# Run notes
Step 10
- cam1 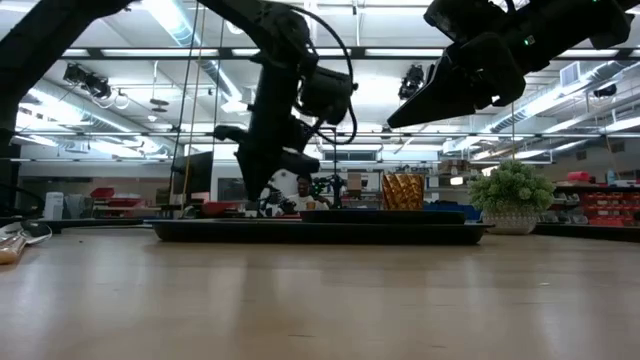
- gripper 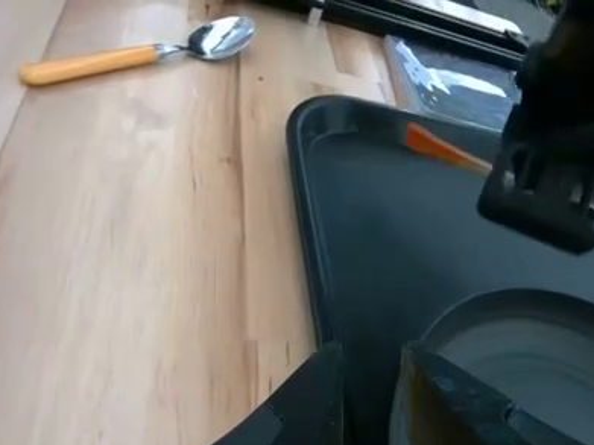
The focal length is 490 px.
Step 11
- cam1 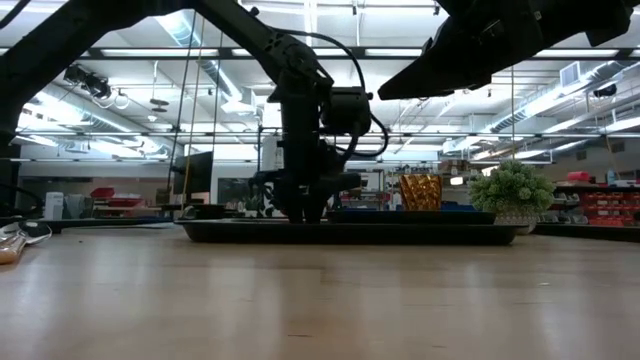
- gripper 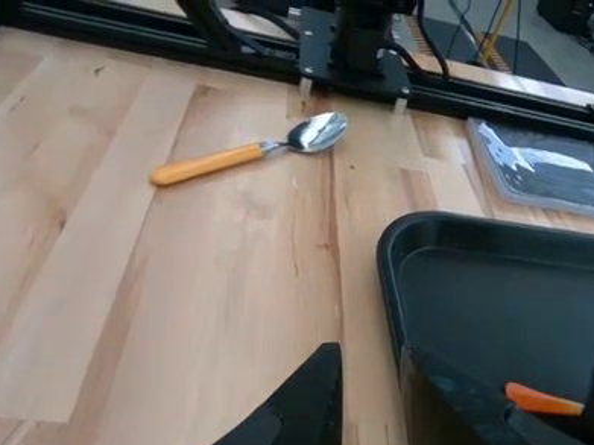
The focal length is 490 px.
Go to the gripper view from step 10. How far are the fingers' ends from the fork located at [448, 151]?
My estimate: 13.7 in.
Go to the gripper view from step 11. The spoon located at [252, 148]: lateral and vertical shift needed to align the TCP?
I'd say 3.0 in to the left and 0.5 in up.
